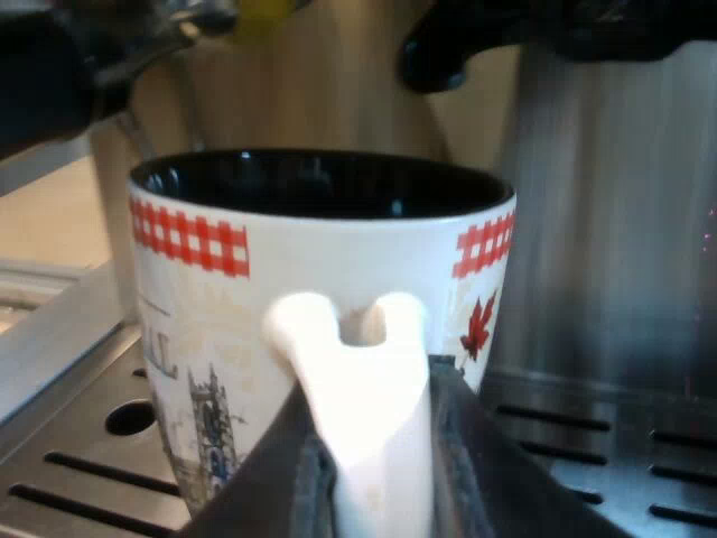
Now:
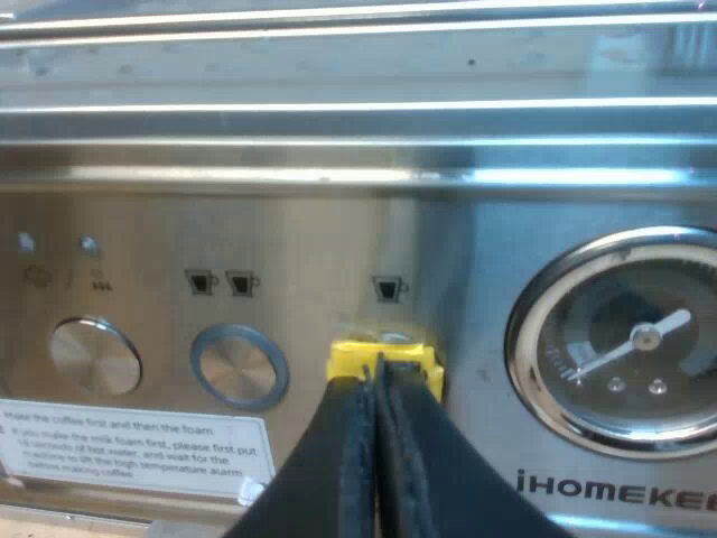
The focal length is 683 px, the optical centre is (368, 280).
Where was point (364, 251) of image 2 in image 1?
out of view
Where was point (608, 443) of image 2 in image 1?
out of view
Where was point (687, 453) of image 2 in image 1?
out of view
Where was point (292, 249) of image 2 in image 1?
out of view
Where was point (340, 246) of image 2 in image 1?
out of view
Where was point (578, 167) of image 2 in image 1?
out of view
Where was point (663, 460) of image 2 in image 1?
out of view
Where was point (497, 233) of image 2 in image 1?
out of view
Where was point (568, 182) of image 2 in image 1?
out of view
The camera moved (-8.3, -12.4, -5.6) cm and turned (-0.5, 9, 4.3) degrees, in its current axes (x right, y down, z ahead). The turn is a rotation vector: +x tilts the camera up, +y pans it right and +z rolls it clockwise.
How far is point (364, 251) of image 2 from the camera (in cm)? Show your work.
Same point in image 1: out of view, so can't triangulate
Estimated depth ≈ 17.6 cm
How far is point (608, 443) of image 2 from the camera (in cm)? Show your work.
Same point in image 1: out of view, so can't triangulate
Estimated depth ≈ 18.7 cm
